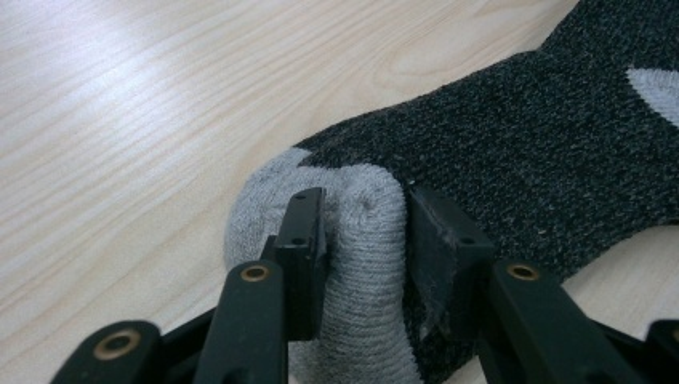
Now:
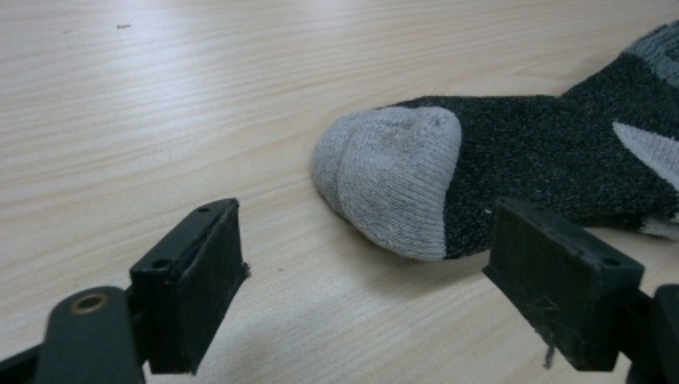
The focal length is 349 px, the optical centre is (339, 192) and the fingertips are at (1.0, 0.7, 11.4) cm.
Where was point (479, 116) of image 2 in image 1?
[434, 135]
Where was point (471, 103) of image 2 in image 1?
[419, 117]
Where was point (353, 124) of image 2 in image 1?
[263, 197]
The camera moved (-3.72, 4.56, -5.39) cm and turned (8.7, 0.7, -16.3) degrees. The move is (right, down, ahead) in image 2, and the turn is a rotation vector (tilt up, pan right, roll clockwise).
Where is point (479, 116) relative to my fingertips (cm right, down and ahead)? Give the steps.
In image 1: (434, 135)
Lens distortion: small
Corrected for the turn = (434, 135) rotated by (-8.7, -0.7, 16.3) degrees = (433, 216)
Shift in y = 216 - 116 = 100 px
Pixels from centre = 216 - 192 = 24 px
Depth = (focal length × move down - pixels from centre × move ahead) / shift = (349 × 4.56 - 24 × (-5.39)) / 100 = (1591.44 - (-129.36)) / 100 = 1720.8 / 100 = 17.2 cm
Right of the camera = (x - centre x) × depth / focal length = (479 - 339) × 17.2 / 349 = 6.9 cm
Down from the camera = (y - centre y) × depth / focal length = (116 - 192) × 17.2 / 349 = -3.7 cm
From the fingertips = (right, down, depth) - fingertips = (6.9, -3.7, 17.2) - (1.0, 0.7, 11.4) = (5.9, -4.4, 5.8) cm
Is that point where the fingertips would close? no
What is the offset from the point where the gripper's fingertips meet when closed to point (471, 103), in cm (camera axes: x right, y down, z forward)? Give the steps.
In image 1: (419, 117)
Lens distortion: small
Corrected for the turn = (419, 117) rotated by (-8.7, -0.7, 16.3) degrees = (423, 195)
Shift in y = 195 - 103 = 92 px
Pixels from centre = 195 - 192 = 3 px
Depth = (focal length × move down - pixels from centre × move ahead) / shift = (349 × 4.56 - 3 × (-5.39)) / 92 = (1591.44 - (-16.17)) / 92 = 1607.61 / 92 = 17.5 cm
Right of the camera = (x - centre x) × depth / focal length = (471 - 339) × 17.5 / 349 = 6.6 cm
Down from the camera = (y - centre y) × depth / focal length = (103 - 192) × 17.5 / 349 = -4.5 cm
From the fingertips = (right, down, depth) - fingertips = (6.6, -4.5, 17.5) - (1.0, 0.7, 11.4) = (5.6, -5.2, 6.1) cm
Is that point where the fingertips would close? no
